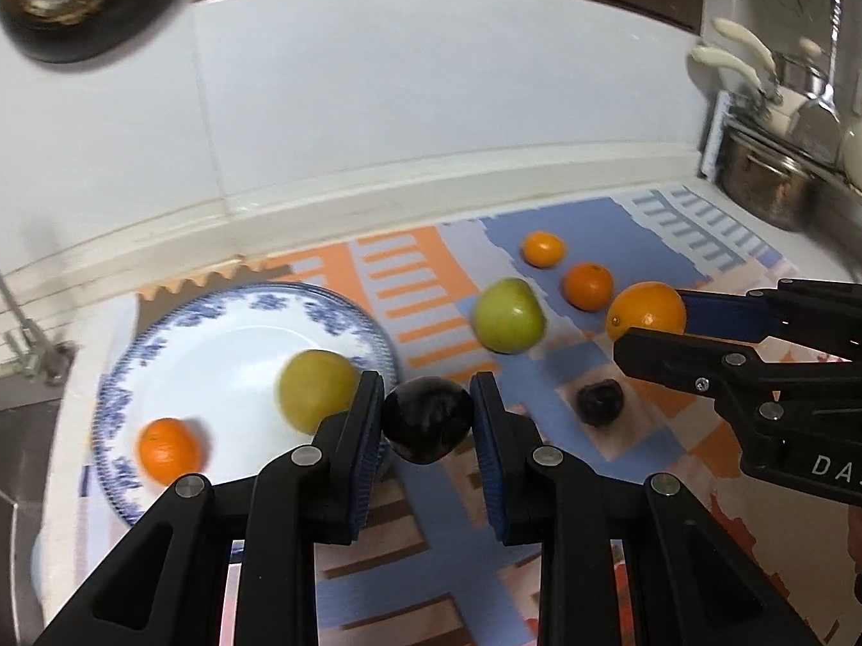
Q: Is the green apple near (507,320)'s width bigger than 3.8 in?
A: no
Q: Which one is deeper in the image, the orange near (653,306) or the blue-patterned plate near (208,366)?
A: The more distant is the blue-patterned plate.
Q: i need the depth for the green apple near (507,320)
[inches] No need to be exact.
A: I'd estimate 9 in.
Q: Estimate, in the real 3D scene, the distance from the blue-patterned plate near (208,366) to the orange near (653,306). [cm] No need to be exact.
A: Roughly 27 cm.
